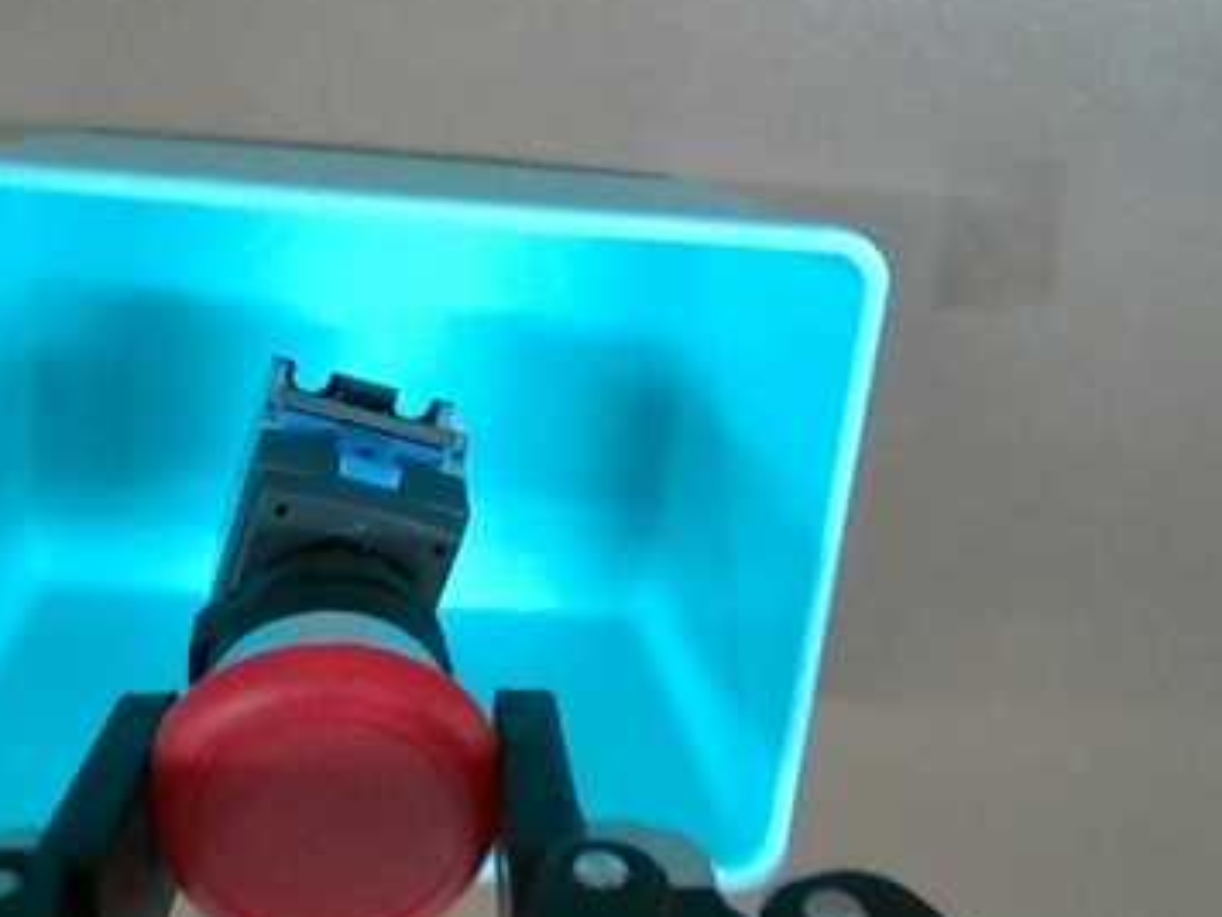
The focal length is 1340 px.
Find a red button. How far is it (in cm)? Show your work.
Location: (320, 774)
Endpoints: (152, 796), (496, 796)
Size in pixels = 496 − 152 = 344 px
Physical size ≈ 3.5 cm
Distance from the camera = focal length × physical size ÷ size in pixels = 1340 × 3.5 ÷ 344 = 13.6 cm
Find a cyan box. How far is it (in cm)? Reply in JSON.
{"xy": [70, 303], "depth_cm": 25.1}
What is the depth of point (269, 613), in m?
0.148
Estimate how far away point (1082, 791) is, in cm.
29.2
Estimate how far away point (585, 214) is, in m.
0.181
